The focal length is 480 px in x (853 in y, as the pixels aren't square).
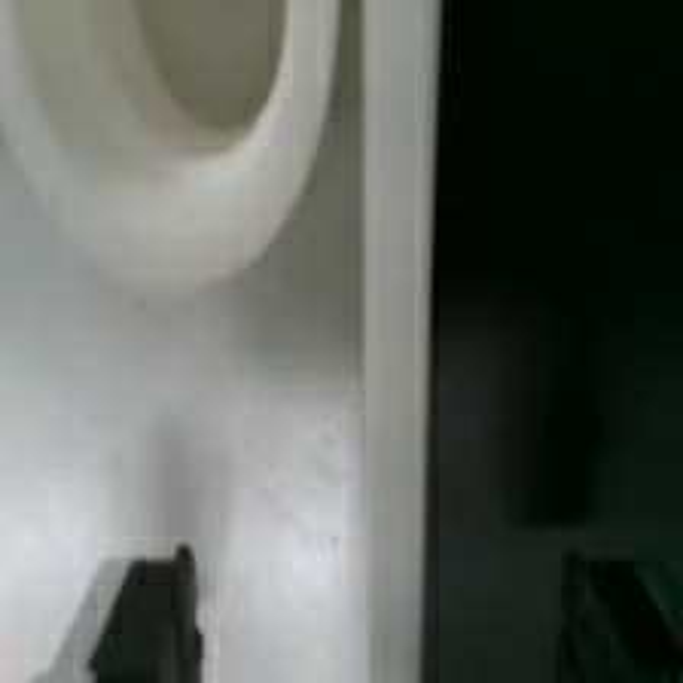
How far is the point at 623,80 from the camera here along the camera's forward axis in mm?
80

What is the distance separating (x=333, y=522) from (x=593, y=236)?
0.057 m

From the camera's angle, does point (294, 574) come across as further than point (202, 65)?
Yes

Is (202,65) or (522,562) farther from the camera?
(522,562)

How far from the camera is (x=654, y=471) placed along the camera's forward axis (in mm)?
96

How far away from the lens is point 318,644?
0.105 metres

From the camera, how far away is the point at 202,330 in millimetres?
90

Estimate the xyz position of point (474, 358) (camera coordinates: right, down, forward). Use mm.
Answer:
(24, 2, 91)

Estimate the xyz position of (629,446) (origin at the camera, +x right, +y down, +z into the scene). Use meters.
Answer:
(0.056, 0.012, 0.095)

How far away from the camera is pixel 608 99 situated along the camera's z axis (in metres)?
0.081

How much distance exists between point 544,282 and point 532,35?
25 millimetres

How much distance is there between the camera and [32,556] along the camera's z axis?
100 millimetres

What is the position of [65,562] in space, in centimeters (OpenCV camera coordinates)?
(-5.9, 2.7, 10.1)

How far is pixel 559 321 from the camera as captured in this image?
89 millimetres

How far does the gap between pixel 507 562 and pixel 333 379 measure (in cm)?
4.3

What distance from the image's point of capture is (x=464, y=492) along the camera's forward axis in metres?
0.097

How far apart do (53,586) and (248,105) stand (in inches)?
2.83

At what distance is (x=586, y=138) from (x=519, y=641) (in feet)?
0.201

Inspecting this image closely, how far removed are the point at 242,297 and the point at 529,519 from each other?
63mm

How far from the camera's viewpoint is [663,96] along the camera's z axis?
0.080m
